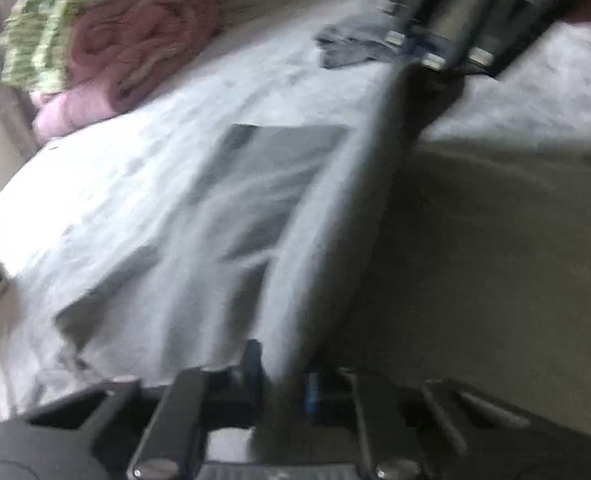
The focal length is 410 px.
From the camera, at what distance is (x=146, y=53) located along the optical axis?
3.303 feet

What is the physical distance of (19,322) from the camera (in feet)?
1.322

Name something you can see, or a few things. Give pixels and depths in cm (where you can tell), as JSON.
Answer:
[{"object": "grey cloth", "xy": [183, 217]}, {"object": "pink blanket", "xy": [139, 40], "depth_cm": 100.0}]

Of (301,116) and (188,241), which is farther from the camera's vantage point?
(301,116)

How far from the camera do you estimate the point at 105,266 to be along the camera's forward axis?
398 millimetres

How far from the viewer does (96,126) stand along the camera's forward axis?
1.029 m

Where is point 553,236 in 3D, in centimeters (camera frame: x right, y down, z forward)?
(13.9, -0.3, 19.2)

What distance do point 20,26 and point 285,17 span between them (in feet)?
2.867

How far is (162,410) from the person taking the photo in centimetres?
7.7

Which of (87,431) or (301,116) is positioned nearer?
(87,431)

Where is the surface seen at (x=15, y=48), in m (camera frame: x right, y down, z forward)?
(-0.893, -0.629, 1.004)

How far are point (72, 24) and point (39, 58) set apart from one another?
16.3 cm

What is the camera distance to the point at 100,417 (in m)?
0.070

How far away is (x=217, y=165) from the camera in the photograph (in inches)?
15.39

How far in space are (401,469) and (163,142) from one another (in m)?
0.627

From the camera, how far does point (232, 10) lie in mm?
1124

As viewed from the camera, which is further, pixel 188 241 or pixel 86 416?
pixel 188 241
